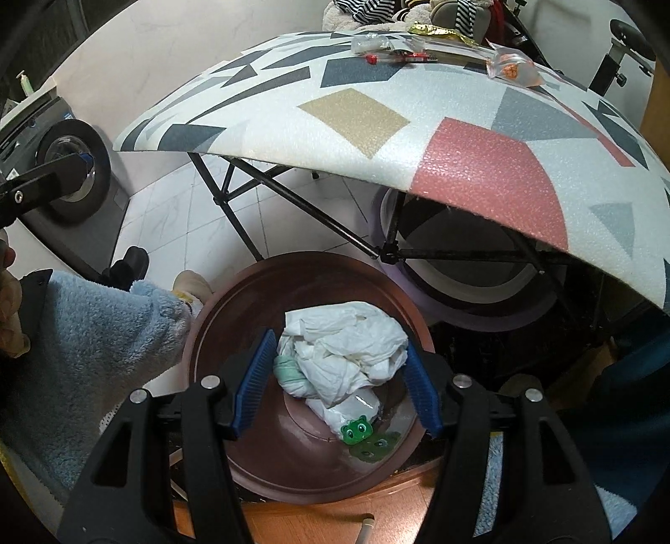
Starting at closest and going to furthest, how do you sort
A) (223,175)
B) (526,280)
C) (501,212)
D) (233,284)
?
(501,212), (233,284), (526,280), (223,175)

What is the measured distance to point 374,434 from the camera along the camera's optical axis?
32.8 centimetres

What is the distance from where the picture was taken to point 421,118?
0.14m

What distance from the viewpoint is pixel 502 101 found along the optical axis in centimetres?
14.8

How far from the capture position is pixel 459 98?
149 mm

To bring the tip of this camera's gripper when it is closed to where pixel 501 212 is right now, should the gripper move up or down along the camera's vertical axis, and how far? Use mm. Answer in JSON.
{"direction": "up", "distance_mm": 62}

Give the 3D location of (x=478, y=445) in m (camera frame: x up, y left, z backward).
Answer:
(-0.046, -0.037, -0.047)

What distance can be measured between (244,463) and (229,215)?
498 millimetres

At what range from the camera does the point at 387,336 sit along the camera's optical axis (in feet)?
0.32

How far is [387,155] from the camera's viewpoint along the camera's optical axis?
12.4 cm

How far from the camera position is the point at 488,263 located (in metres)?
0.39

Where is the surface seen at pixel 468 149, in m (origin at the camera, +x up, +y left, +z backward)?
(0.064, -0.072, -0.115)

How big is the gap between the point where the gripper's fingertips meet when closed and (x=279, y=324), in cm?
26.1

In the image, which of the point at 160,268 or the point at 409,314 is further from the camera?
the point at 160,268

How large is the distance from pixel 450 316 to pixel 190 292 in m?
0.58

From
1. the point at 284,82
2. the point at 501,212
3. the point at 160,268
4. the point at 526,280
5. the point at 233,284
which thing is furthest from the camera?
the point at 160,268

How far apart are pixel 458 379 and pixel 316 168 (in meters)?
0.13

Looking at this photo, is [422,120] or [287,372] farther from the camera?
[422,120]

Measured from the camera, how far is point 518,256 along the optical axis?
0.24 meters

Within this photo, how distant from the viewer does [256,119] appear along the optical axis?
168 mm

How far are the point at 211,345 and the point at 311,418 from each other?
0.820ft

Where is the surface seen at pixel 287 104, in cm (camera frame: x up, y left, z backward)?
(12.9, 3.7, -17.2)

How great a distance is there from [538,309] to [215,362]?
0.52 m

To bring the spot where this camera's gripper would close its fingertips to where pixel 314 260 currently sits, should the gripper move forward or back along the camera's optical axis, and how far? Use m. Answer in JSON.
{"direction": "forward", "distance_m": 0.150}

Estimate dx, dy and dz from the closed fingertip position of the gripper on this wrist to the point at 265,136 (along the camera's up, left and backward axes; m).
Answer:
(0.126, 0.048, -0.025)

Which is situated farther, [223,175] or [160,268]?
[223,175]

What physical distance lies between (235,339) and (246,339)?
0.02 metres
